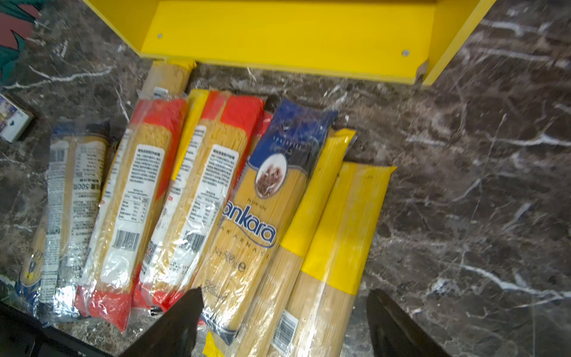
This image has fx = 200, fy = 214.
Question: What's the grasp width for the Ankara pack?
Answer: Roughly 7.9 cm

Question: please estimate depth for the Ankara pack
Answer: Roughly 24.0 cm

